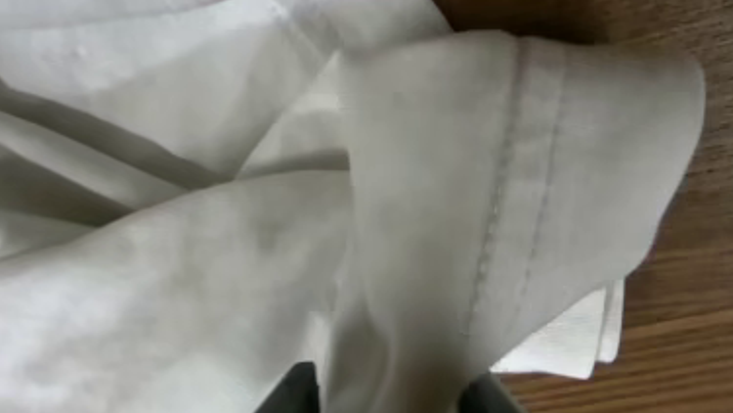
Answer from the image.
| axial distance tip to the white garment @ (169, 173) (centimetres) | 4.9 |
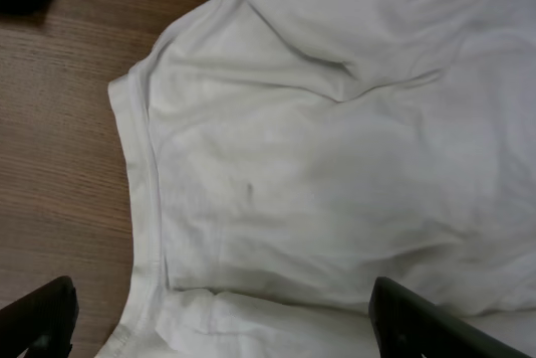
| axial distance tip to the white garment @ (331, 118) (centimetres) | 16.0 |
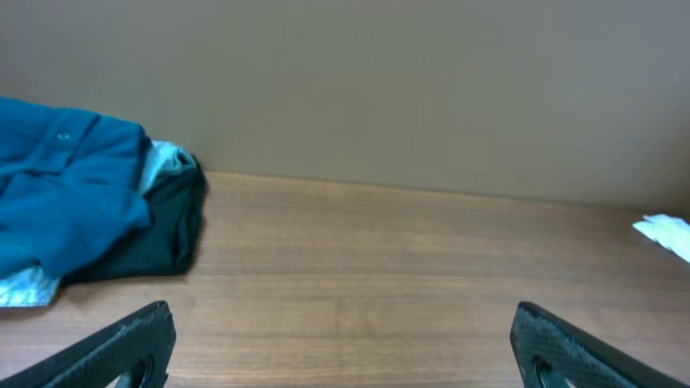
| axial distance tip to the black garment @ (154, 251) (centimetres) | 25.6 |
